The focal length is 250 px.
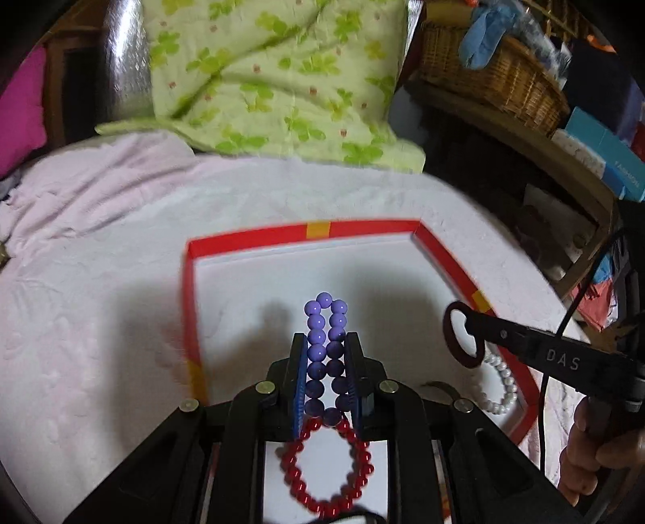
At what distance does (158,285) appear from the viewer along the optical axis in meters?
0.19

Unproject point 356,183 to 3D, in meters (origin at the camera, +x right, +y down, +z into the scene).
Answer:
(0.061, -0.164, 0.411)

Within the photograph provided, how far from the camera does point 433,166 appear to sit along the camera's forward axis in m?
0.92

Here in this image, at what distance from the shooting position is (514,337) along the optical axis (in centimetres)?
11.6

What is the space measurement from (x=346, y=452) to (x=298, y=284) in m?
0.14

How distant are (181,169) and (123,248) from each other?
17.8 centimetres

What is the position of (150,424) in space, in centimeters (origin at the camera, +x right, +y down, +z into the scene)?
(-11.8, 10.1, 11.6)

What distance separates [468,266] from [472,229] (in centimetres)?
13.7

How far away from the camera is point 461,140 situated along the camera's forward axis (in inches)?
31.89

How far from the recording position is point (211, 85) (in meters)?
0.46

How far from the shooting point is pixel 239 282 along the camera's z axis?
20.4cm

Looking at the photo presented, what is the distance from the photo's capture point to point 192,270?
0.19 meters

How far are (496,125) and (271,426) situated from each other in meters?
0.69

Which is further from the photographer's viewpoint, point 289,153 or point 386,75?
point 386,75

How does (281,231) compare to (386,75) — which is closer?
(281,231)

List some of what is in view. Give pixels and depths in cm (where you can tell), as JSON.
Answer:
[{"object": "green floral quilt", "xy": [274, 80], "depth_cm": 47.2}, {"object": "white pearl bracelet", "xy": [499, 382]}, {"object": "red bead bracelet", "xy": [326, 467]}, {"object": "blue box", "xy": [604, 154]}, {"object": "wicker basket", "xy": [495, 76]}, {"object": "shallow red-rimmed tray", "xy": [362, 229], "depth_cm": 26.7}]

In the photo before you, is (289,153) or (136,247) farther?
(289,153)

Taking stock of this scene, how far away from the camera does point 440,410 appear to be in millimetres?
65
